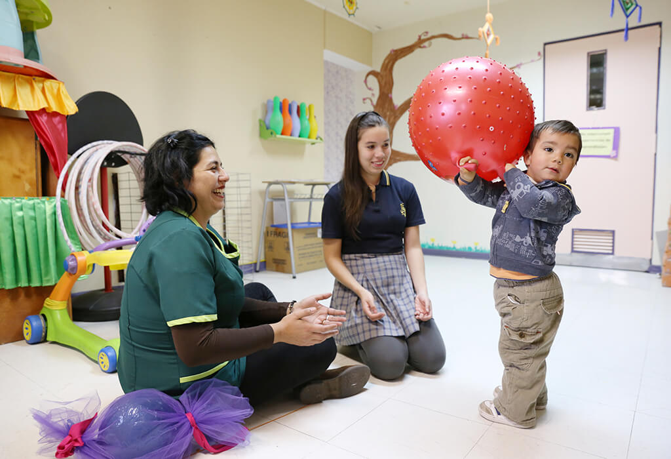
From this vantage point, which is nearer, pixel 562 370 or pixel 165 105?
pixel 562 370

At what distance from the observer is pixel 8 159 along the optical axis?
216 cm

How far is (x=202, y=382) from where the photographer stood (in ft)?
3.85

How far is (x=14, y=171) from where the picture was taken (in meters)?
2.18

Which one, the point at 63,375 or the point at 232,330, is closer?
the point at 232,330

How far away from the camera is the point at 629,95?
4.06m

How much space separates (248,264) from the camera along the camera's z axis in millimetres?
4129

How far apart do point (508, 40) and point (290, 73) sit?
2360mm

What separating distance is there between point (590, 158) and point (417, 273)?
3.30 meters

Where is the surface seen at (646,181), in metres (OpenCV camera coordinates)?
(2.85, -0.44, 4.04)

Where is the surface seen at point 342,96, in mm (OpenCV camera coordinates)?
(92, -1786, 5887)

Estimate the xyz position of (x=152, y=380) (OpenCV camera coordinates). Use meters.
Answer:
(-0.48, 0.40, 1.16)

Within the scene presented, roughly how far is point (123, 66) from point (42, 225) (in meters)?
1.47

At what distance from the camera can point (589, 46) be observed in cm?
423

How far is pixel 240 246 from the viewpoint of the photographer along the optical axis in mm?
4094

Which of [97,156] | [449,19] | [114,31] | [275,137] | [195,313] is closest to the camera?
[195,313]

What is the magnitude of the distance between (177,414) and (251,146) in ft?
10.8

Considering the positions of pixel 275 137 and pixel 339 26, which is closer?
pixel 275 137

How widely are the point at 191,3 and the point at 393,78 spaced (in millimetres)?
2768

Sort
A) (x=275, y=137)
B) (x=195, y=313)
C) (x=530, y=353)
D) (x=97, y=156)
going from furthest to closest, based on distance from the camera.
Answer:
(x=275, y=137)
(x=97, y=156)
(x=530, y=353)
(x=195, y=313)

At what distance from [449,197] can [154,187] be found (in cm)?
442

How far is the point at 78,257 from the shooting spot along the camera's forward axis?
2.07 metres

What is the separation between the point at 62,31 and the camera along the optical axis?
277cm
